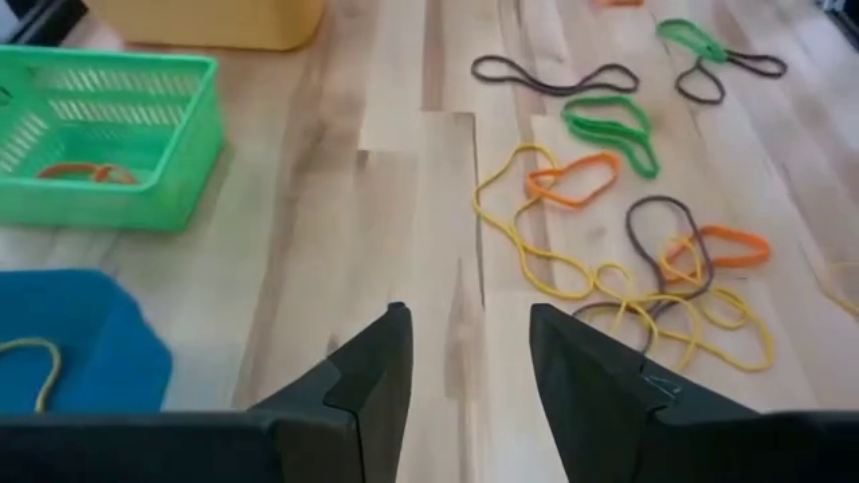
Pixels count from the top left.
### To move the blue basket seen at (70, 307) toward the middle of the image, do I slide it left or right?
right

### If the blue basket seen at (70, 307) is the target, which direction of camera turn would worsen the aim, left or right?
right

